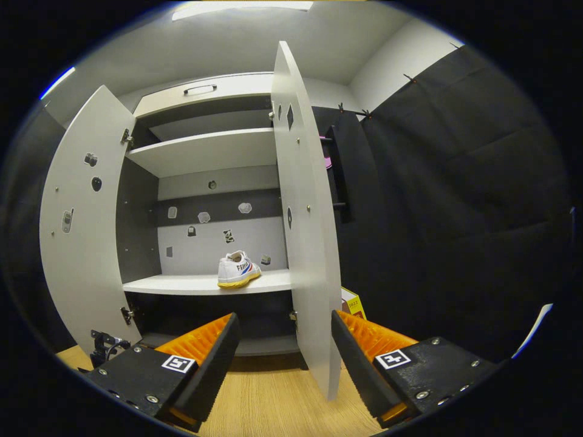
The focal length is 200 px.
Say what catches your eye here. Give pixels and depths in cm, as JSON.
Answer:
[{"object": "brown box", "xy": [351, 300], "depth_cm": 47.8}]

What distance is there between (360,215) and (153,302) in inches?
40.03

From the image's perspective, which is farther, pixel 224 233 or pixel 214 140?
pixel 224 233

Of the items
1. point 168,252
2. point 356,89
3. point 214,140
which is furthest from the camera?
point 356,89

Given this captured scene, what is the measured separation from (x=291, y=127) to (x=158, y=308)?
0.764m

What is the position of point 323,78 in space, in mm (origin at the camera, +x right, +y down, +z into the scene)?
(388, -1800, 1630)

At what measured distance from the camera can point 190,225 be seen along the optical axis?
2.120ft

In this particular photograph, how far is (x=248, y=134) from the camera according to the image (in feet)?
1.573

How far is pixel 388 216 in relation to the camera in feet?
3.185

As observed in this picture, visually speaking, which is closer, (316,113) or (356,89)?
(316,113)

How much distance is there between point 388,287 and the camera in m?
0.872

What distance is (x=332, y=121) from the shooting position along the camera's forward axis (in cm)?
105.7

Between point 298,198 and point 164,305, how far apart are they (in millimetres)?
720

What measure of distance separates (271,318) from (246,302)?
0.119 m

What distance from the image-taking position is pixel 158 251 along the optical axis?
610 mm

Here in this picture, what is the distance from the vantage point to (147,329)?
0.395 meters

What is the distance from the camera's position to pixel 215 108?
0.511 m

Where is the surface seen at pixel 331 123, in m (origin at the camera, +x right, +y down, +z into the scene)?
(0.253, -0.667, 1.052)
